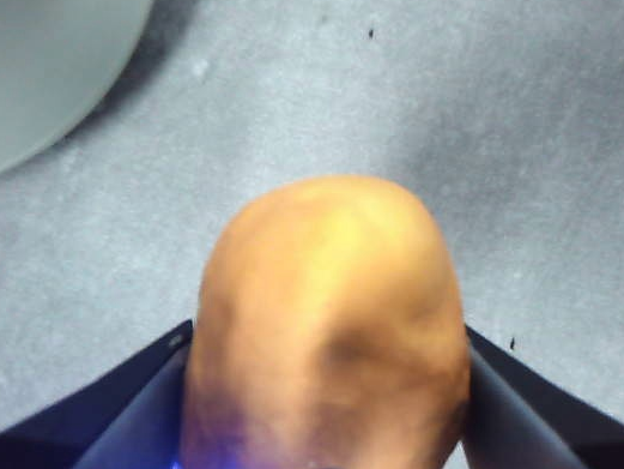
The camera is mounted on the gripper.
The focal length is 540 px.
Q1. Locate the potato with one point.
A1. (x=331, y=328)

